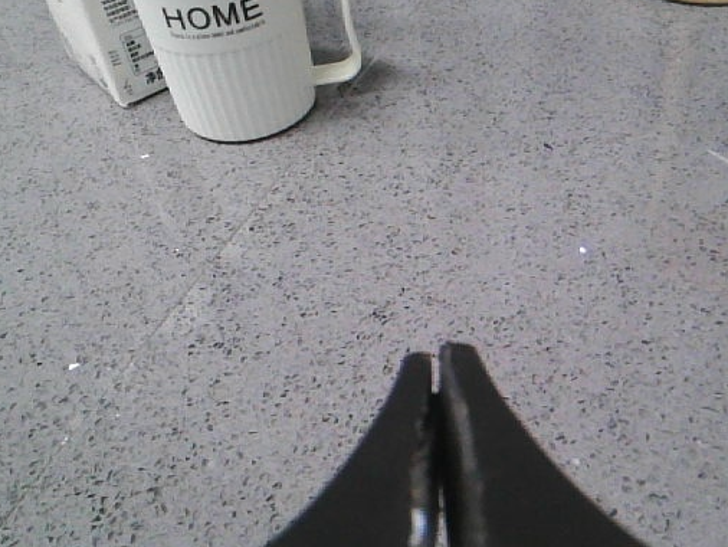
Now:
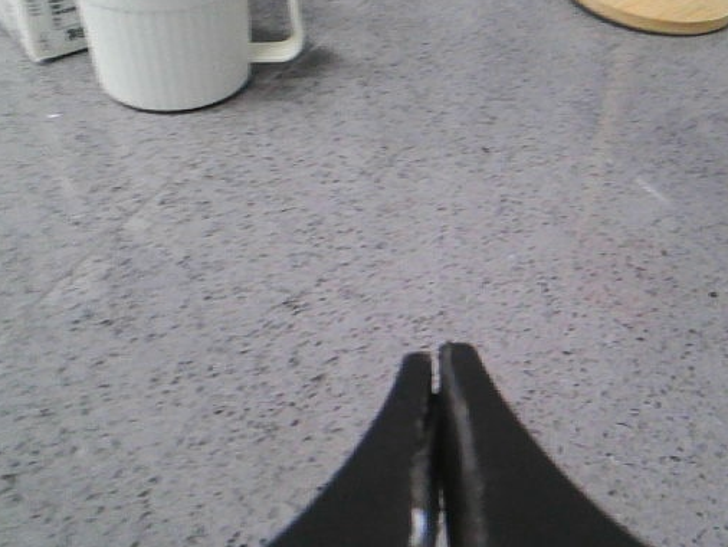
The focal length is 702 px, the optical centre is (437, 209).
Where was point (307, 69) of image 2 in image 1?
[368, 84]
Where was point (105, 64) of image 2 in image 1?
[185, 104]
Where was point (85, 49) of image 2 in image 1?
[165, 89]
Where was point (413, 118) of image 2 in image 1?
[475, 121]
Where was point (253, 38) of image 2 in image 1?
[315, 60]
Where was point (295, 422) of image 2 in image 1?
hidden
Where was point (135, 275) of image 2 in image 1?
[237, 299]
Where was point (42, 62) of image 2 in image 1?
[128, 106]
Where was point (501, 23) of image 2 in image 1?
[552, 14]
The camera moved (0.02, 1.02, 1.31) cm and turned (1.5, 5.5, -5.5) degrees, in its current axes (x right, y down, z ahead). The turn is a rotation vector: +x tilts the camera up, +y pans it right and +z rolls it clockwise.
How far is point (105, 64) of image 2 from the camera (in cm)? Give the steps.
In image 1: (185, 104)
Lens distortion: small
Without the rotation = (185, 104) rotated by (-1.5, -5.5, 5.5) degrees = (118, 91)
Disparity in y = 91 - 64 = 27 px
Pixels from centre = 91 - 209 = -118 px
Depth = (focal length · move down - pixels from centre · move ahead) / disparity = (702 · 1.02 - (-118) · 1.31) / 27 = (716.04 - (-154.58)) / 27 = 870.62 / 27 = 32.2 cm
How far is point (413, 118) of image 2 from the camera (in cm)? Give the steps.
In image 1: (475, 121)
Lens distortion: small
Without the rotation = (475, 121) rotated by (-1.5, -5.5, 5.5) degrees = (415, 140)
Disparity in y = 140 - 118 = 22 px
Pixels from centre = 140 - 209 = -69 px
Depth = (focal length · move down - pixels from centre · move ahead) / disparity = (702 · 1.02 - (-69) · 1.31) / 22 = (716.04 - (-90.39)) / 22 = 806.43 / 22 = 36.7 cm
